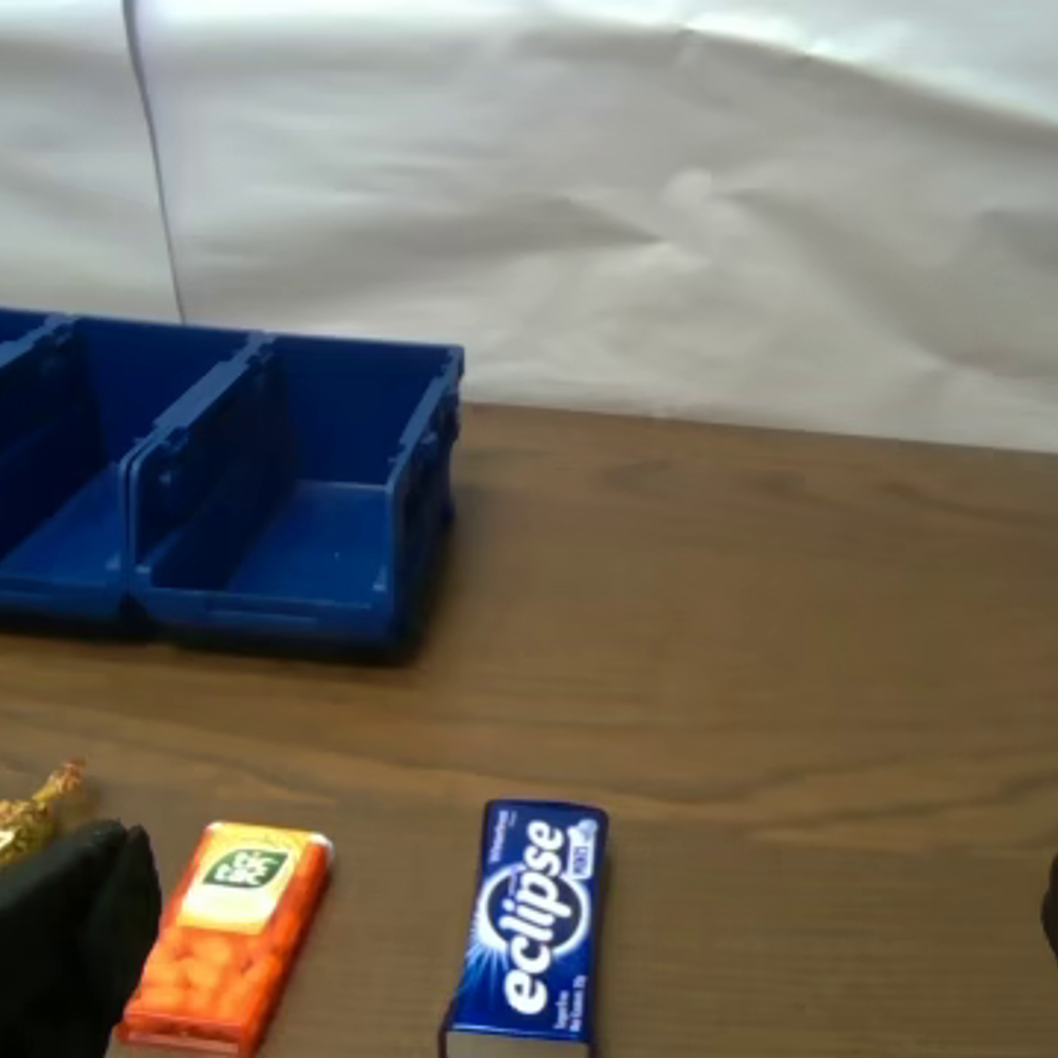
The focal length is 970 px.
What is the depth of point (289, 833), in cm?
28.8
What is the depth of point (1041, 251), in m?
0.548
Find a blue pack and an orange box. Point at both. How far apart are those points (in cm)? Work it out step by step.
Blue pack: pixel (521, 997), depth ≈ 24.4 cm
Orange box: pixel (242, 906), depth ≈ 26.3 cm
Difference in the image plane ≈ 8.0 cm
Depth difference = 26.3 − 24.4 = 1.9 cm
Distance = √(difference in the image plane² + depth difference²) = √(8.0² + 1.9²) = 8.2 cm
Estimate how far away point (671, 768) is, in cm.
35.0
